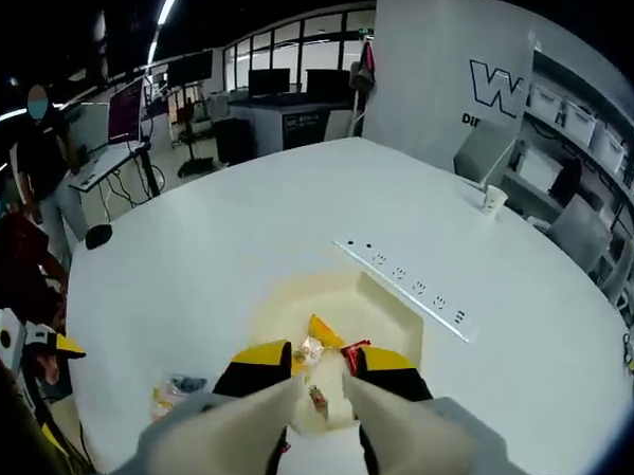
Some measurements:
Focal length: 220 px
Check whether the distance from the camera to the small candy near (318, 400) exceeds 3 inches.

Yes.

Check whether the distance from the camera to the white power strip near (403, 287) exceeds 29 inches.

No.

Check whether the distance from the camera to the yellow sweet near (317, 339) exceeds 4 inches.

Yes.

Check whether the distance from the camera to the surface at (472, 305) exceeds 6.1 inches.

Yes.

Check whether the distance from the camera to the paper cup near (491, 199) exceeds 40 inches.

No.

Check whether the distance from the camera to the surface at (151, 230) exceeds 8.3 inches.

Yes.

